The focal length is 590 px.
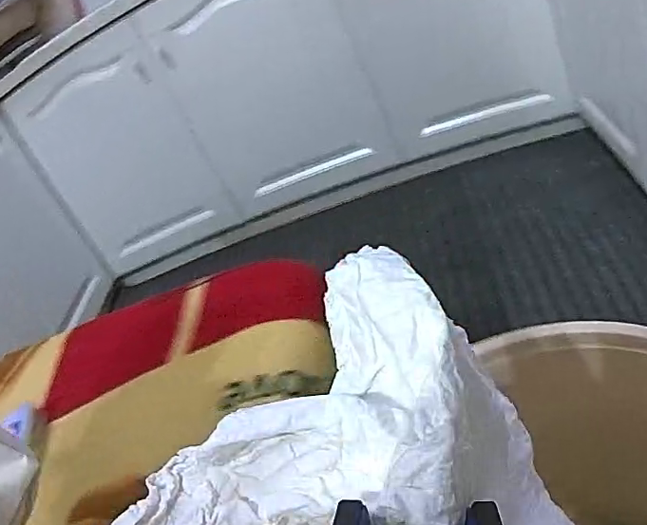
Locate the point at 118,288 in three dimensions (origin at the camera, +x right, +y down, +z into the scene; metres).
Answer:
(-0.632, 0.059, 1.734)

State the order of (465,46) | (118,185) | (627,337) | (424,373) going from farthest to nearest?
(118,185) > (465,46) > (627,337) > (424,373)

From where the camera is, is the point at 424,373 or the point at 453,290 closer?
the point at 424,373

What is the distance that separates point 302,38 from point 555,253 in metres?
0.755

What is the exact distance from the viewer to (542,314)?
96.3cm

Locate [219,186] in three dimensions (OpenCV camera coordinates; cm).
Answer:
(-27.9, -20.9, 156.2)

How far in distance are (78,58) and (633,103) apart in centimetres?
125.8

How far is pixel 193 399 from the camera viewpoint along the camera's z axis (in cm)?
31.0

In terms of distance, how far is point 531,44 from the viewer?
1.292 meters

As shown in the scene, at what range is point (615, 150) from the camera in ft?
3.761

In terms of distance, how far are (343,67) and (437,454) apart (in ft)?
4.424

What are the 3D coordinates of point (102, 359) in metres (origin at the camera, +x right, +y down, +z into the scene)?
(-0.159, 0.063, 0.394)

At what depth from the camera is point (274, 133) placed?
1.468 metres

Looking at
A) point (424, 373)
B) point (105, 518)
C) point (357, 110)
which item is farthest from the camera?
point (357, 110)

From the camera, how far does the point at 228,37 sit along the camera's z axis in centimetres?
132.0

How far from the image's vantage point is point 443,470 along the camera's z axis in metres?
0.112

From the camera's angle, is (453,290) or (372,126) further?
(372,126)

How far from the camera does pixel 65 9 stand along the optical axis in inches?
69.12

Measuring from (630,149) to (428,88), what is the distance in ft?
1.715

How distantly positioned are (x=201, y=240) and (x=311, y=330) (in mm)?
1373

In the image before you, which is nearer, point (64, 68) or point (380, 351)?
point (380, 351)

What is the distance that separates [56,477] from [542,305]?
0.866 meters

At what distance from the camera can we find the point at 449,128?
1.435 meters
